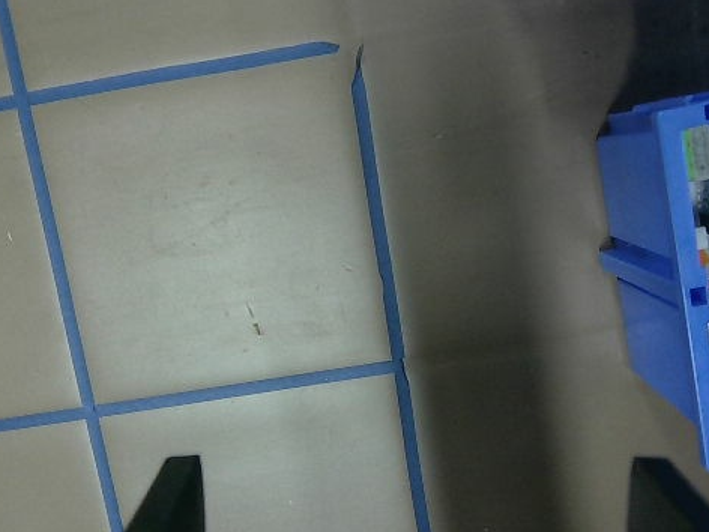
Input: Which is farther from the spot the photo was taken from, the spot at pixel (182,484) or the spot at pixel (80,254)?
Output: The spot at pixel (80,254)
Input: Which is nearer in depth, the button bin at (670,337) or the spot at pixel (259,493)?
Output: The button bin at (670,337)
Input: What's the distance from my viewpoint to the spot at pixel (9,334)?
Output: 52.2cm
Input: Checking: how far is the spot at pixel (532,344) from my camera right now?
Output: 51.9cm
Input: how far the spot at pixel (376,508) from the button bin at (670,337)
Output: 25.5cm
Input: Estimate how far from the lens the spot at pixel (376,508) is.
Output: 54.3cm
Input: The spot at pixel (331,209) closer than 99cm to the lens? (yes/no)
Output: Yes
